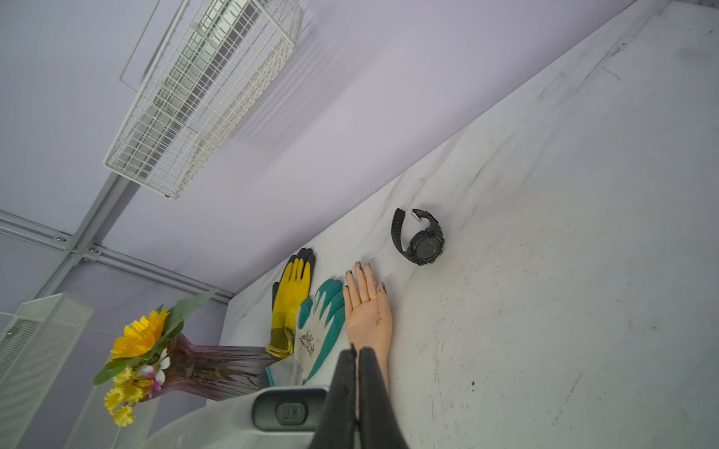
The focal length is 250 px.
Q1. distance camera pixel x=283, y=278
[cm] Roughly is fine.
A1. 61 cm.

Q2. distance camera pixel x=446, y=92
[cm] Roughly is fine.
A2. 46 cm.

Q3. distance camera pixel x=156, y=49
[cm] Roughly is fine.
A3. 37 cm.

Q4. distance camera pixel x=622, y=394
[cm] Roughly is fine.
A4. 22 cm.

Q5. distance camera pixel x=106, y=139
[cm] Roughly is fine.
A5. 46 cm.

Q6. distance camera pixel x=173, y=109
[cm] Roughly is fine.
A6. 41 cm.

Q7. how far away is pixel x=142, y=259 from the camera in this shot
[cm] Roughly is fine.
A7. 70 cm.

Q8. Distance, pixel x=622, y=394 to pixel x=156, y=49 (cm)? Roughly is fine.
A8. 66 cm.

